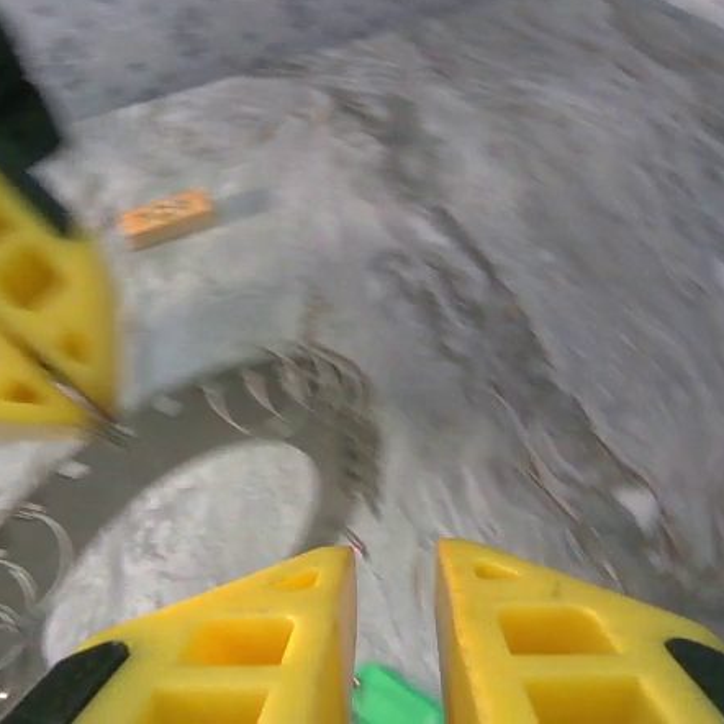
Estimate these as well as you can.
Tracing a straight line with your finger from the orange scrap at (x=167, y=215) toward the green key at (x=397, y=698), do you move right or left? Answer: right
If the true camera distance of the green key at (x=397, y=698) were mistakenly recorded as the distance of the orange scrap at (x=167, y=215), would the recorded value for the orange scrap at (x=167, y=215) be too high or too low? Answer: too low
A robot computes the horizontal offset from the green key at (x=397, y=698) to the orange scrap at (x=167, y=215) in image pixels, with x increasing rightward. Is that offset positive or negative? Answer: negative
